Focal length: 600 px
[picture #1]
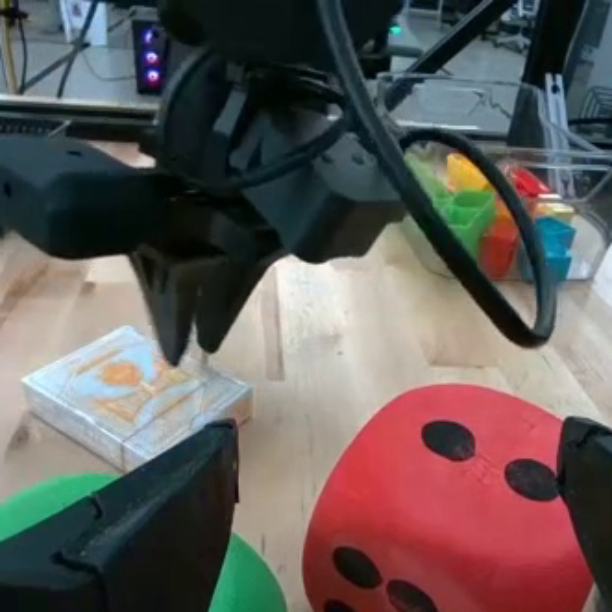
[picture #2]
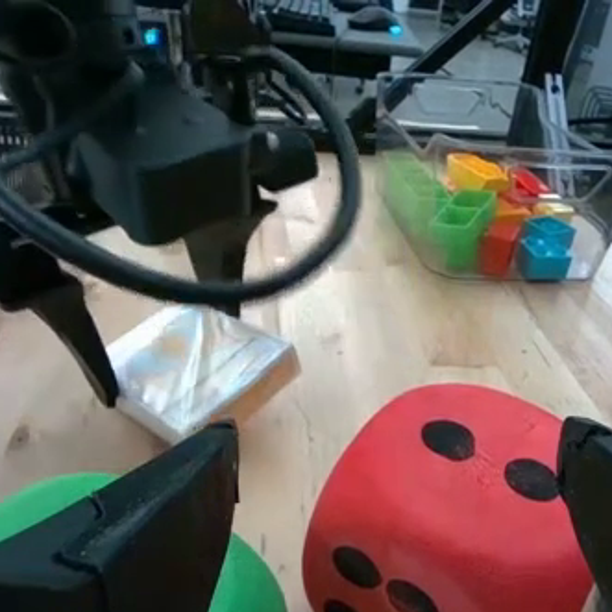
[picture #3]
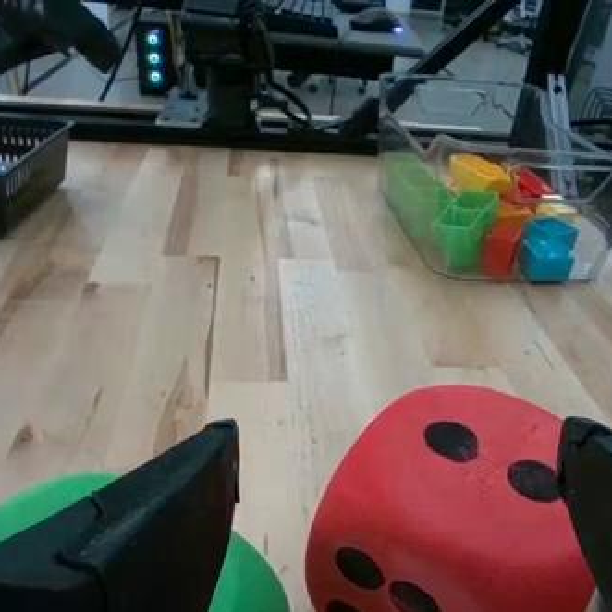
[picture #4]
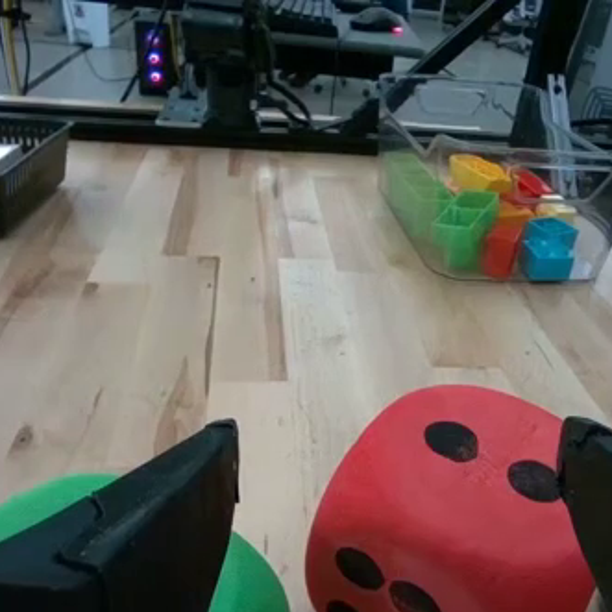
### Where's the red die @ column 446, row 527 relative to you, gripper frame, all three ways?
right: 1.6 centimetres; down: 4.7 centimetres; forward: 3.7 centimetres

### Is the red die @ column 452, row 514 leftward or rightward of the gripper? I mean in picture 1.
right

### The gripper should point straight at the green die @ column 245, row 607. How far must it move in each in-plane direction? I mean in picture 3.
left: 3.6 centimetres; down: 5.8 centimetres

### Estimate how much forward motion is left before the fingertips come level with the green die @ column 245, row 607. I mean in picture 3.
approx. 2.0 centimetres

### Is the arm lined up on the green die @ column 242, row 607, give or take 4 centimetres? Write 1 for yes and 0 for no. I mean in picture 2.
0

